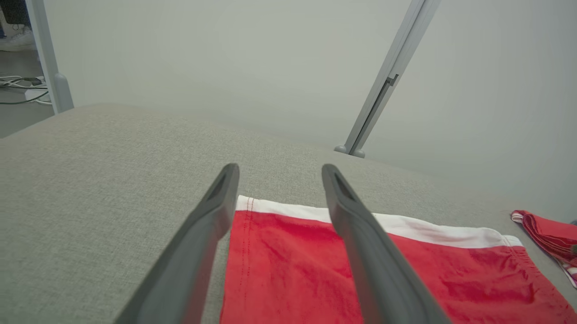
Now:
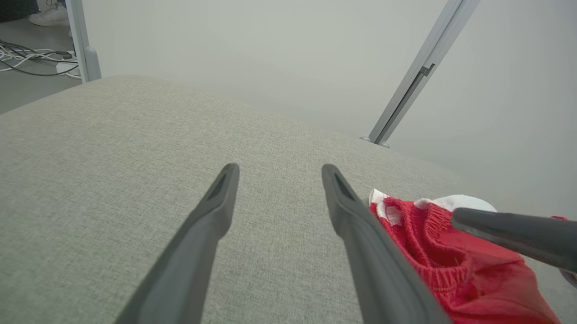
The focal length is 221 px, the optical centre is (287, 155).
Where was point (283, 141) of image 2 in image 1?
[256, 161]
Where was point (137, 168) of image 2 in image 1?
[108, 203]
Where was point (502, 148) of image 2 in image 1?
[468, 147]
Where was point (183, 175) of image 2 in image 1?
[155, 206]
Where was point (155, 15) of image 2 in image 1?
[125, 40]
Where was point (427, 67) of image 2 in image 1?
[392, 78]
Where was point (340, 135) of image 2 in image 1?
[313, 149]
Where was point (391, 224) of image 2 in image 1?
hidden
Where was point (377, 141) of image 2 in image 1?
[352, 149]
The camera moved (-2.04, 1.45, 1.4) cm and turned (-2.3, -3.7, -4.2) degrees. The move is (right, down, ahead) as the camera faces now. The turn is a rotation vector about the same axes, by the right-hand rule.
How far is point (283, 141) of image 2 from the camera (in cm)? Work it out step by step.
In image 1: (256, 161)
Lens distortion: small
Without the rotation = (256, 161) rotated by (2.3, 3.7, 4.2) degrees = (270, 150)
Parallax in x = 270 - 283 = -13 px
Pixels from centre = 270 - 287 = -17 px
Depth = (focal length * move right - pixels from centre * move ahead) / parallax = (221 * (-2.04) - (-17) * 1.4) / (-13) = (-450.84 - (-23.8)) / (-13) = -427.04 / (-13) = 32.8 cm
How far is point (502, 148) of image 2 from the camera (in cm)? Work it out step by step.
In image 1: (468, 147)
Lens distortion: too large to triangulate
Depth by eye ≈ 67.4 cm
